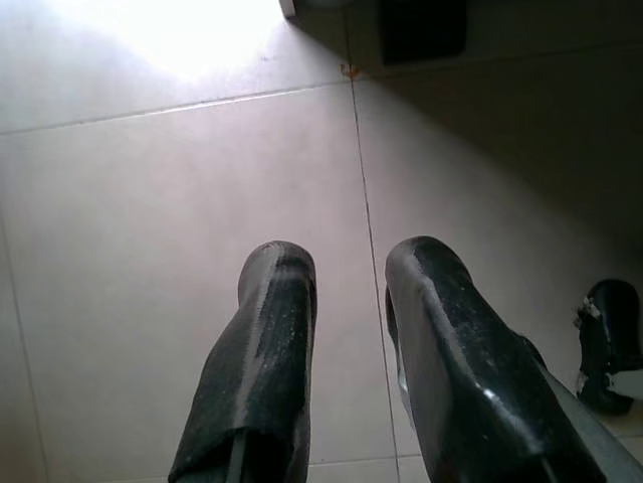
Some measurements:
Measured from the camera, pixel [285, 325] is 7 cm away.
From where the picture was taken, pixel [47, 48] is about 64 cm away.
In camera coordinates, pixel [104, 154] has a depth of 65 cm.
From the lens, pixel [164, 365] is about 67 cm away.
